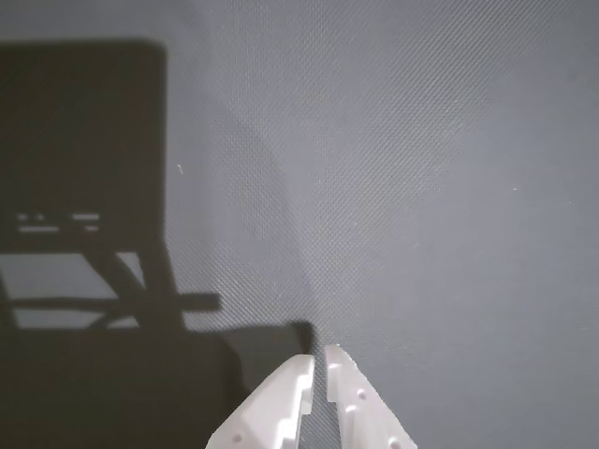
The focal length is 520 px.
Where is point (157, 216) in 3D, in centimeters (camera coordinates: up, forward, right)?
(0.1, 12.6, -4.6)

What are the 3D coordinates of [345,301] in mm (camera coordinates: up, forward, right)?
(-21, 131, 2)

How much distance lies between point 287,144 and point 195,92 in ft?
0.092

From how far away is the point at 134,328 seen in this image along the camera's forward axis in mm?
129

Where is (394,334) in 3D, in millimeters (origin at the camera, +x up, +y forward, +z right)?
(-30, 133, 15)

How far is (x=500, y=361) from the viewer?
0.445 ft

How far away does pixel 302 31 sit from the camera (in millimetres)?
123

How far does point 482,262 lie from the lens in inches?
5.19

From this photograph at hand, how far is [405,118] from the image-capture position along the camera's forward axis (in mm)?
126

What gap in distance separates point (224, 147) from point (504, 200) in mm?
74

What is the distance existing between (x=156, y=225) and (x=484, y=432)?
0.366 ft

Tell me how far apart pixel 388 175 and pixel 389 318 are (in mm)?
37

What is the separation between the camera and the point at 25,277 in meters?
0.126

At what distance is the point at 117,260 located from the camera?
127mm

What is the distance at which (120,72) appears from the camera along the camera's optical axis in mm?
122

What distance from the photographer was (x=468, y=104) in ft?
0.415

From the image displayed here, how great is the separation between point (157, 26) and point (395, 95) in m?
0.066

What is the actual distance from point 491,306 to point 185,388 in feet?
0.288
